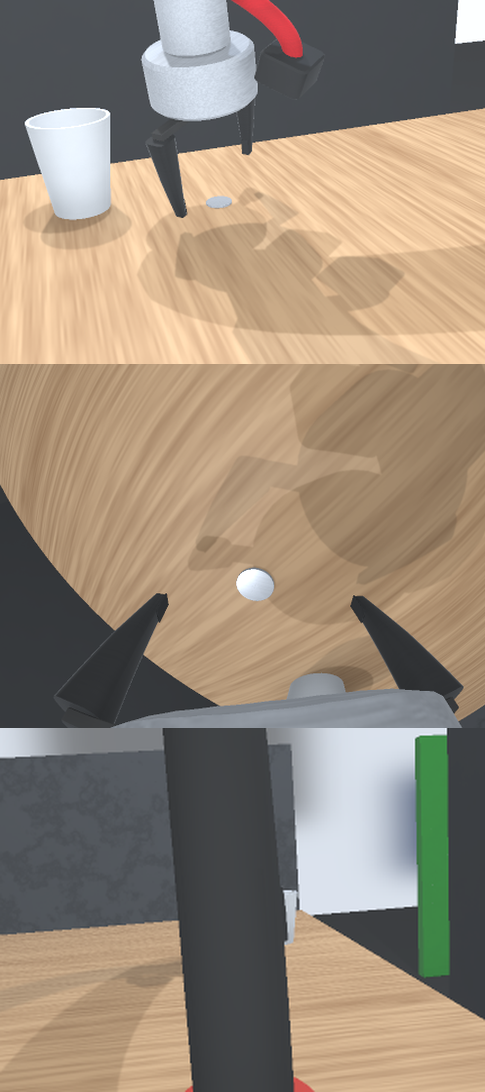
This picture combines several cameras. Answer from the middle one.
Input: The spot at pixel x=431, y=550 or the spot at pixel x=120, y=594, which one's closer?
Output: The spot at pixel x=431, y=550
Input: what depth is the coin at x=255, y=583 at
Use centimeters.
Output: Roughly 13.1 centimeters
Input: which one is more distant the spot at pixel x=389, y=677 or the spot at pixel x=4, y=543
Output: The spot at pixel x=4, y=543
